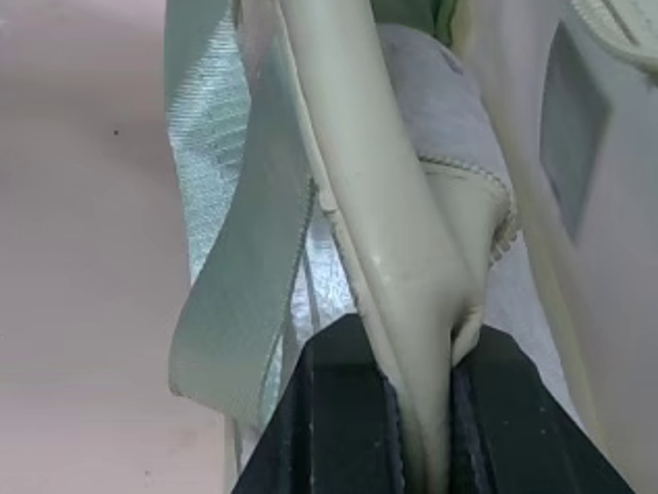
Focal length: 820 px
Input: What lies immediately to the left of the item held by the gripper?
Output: A pale grey-green strap lies next to the held item.
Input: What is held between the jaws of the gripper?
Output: A smooth, cream-coloured, handle-like piece
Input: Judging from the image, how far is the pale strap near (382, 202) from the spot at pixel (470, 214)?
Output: 0.017 meters
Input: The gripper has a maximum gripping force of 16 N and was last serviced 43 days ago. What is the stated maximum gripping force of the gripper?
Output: 16 N
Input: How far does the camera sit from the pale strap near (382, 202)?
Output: 0.083 meters
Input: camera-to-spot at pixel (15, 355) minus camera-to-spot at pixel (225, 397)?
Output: 0.082 meters
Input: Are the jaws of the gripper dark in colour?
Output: Yes, they are dark.
